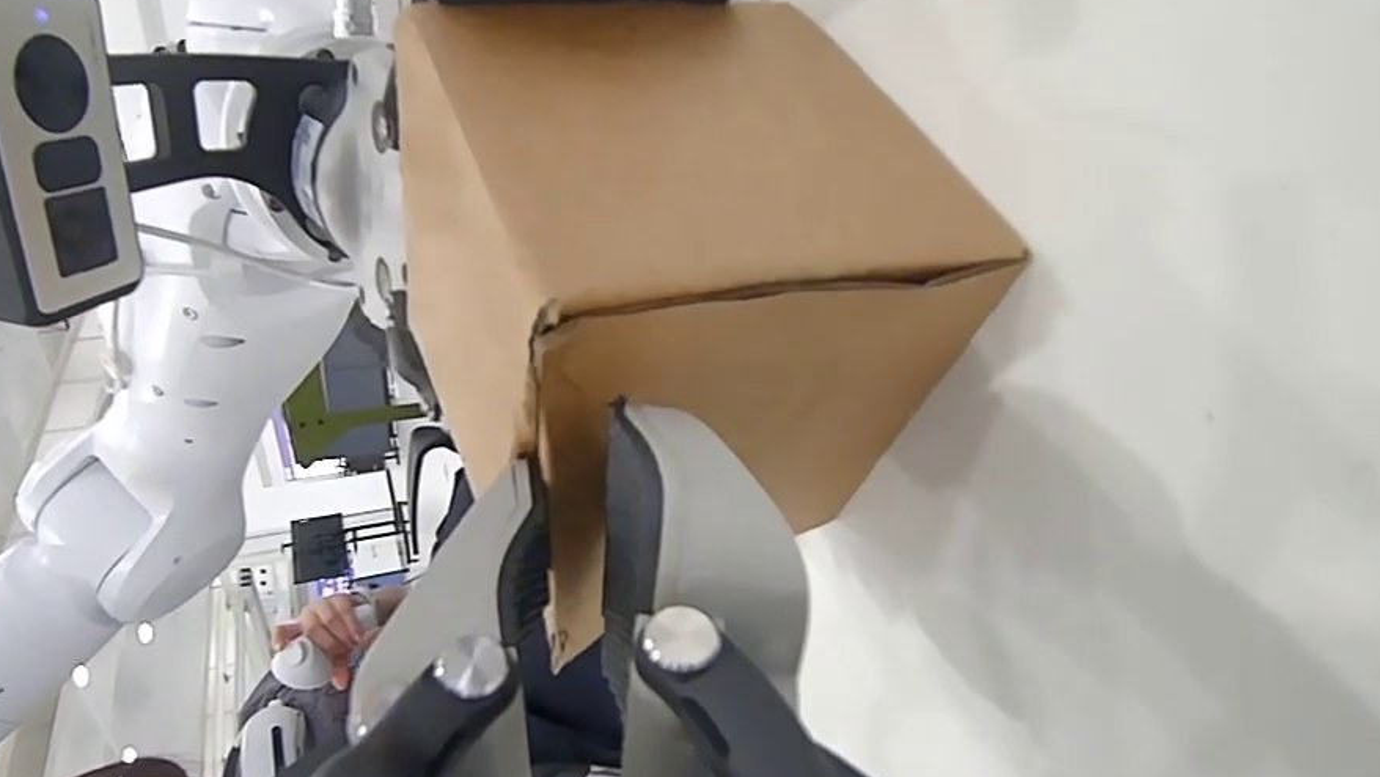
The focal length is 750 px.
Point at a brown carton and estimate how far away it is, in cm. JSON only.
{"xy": [668, 206], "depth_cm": 10.7}
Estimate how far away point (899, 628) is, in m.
0.16
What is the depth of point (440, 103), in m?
0.12
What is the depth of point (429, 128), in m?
0.13
